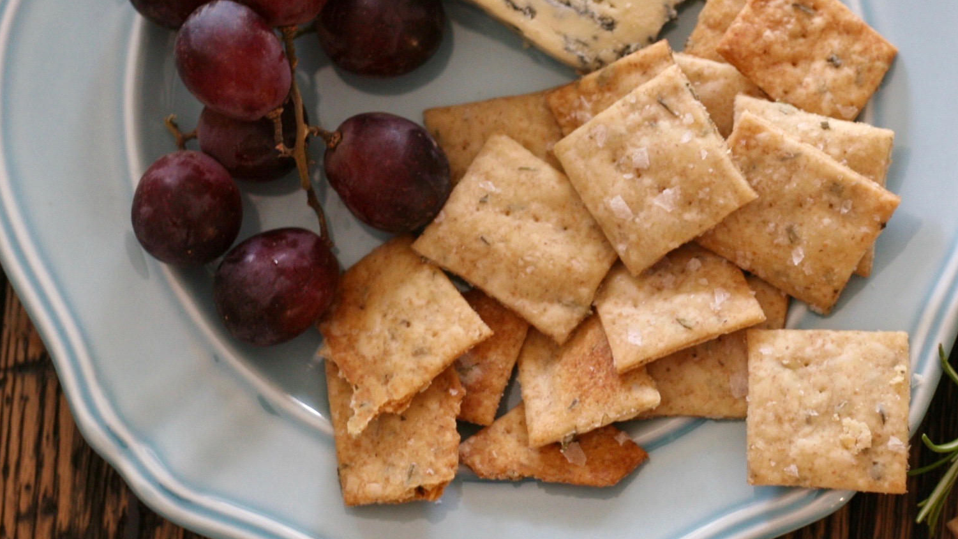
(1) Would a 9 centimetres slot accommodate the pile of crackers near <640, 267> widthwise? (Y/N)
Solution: N
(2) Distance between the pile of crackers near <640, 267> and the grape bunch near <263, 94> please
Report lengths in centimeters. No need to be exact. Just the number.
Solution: 8
